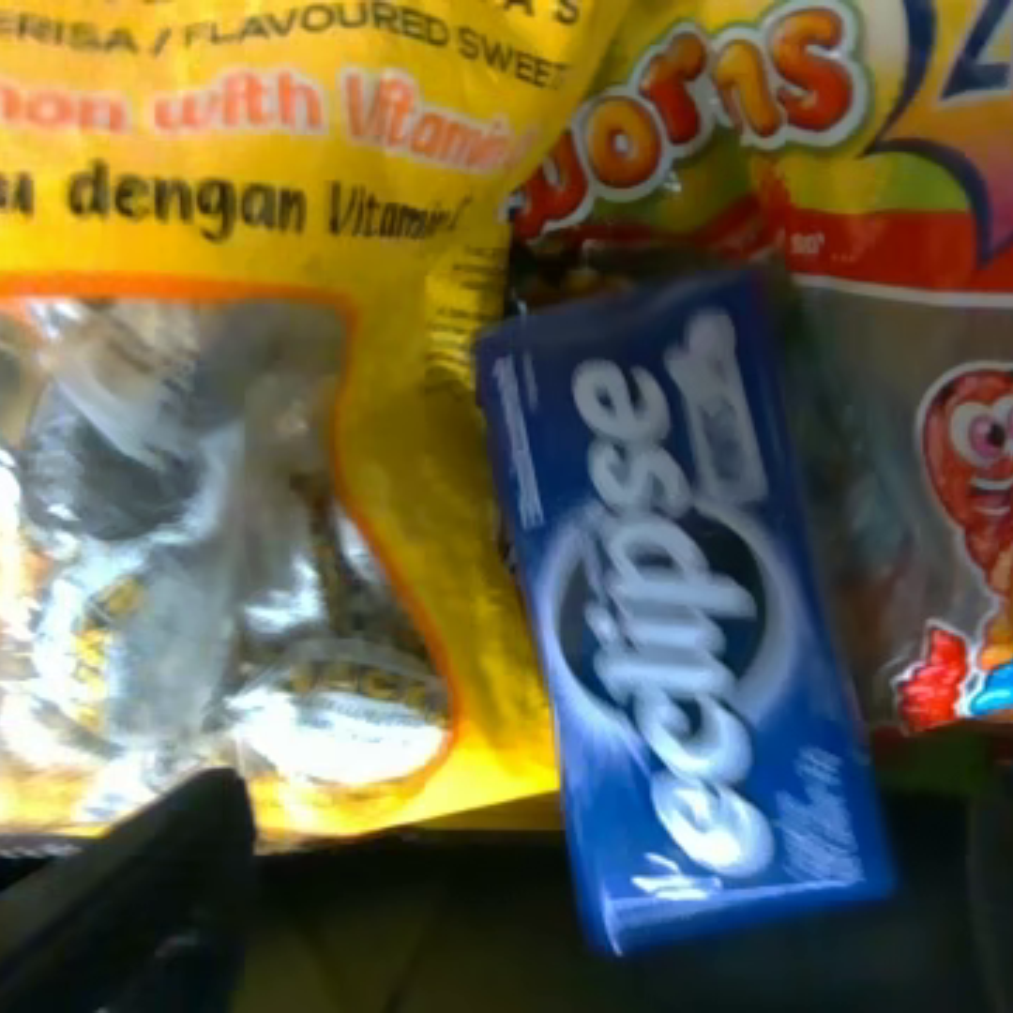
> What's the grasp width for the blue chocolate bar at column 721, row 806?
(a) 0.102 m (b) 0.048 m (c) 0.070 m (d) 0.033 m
d
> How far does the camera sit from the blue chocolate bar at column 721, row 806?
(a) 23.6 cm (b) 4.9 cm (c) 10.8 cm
c
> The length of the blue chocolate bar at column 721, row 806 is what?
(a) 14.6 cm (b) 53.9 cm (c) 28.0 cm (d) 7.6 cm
d
